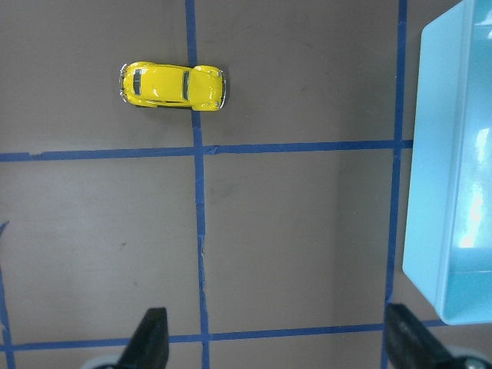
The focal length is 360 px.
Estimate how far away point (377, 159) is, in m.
0.429
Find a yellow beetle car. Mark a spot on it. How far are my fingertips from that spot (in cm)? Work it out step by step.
Where the fingertips would meet: at (274, 315), depth ≈ 16.0 cm
Yellow beetle car: at (151, 84), depth ≈ 36.8 cm
Ahead = object depth − fingertip depth = 36.8 − 16.0 = 20.8 cm
Right of the fingertips ≈ -11.4 cm
Down from the fingertips ≈ -16.1 cm
Distance = √(ahead² + right² + down²) = √(20.8² + (-11.4)² + (-16.1)²) = 28.7 cm
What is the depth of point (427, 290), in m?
0.390
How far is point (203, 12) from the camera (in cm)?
39.0
